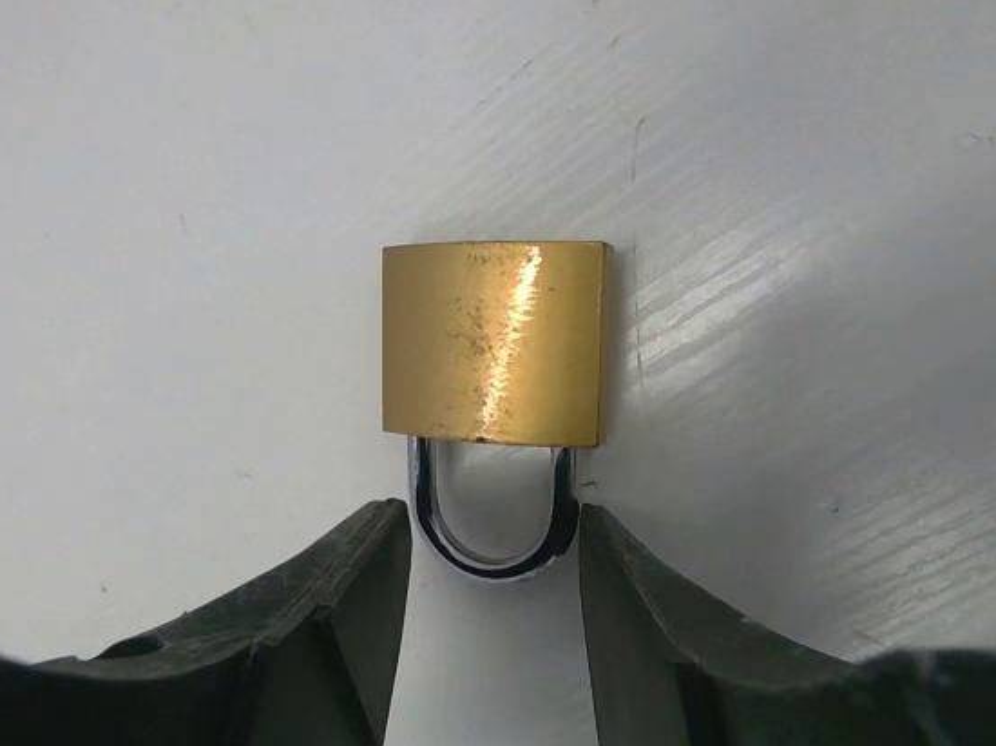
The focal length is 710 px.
Hey, how wide's the small brass padlock? Measure in m. Tell me briefly.

Probably around 0.045 m.

How long is the small brass padlock, as best you can tell? Measure in m. Tell me briefly.

About 0.073 m.

Need depth of the small brass padlock from the camera. Measure in m. Tell me briefly.

Depth: 0.137 m.

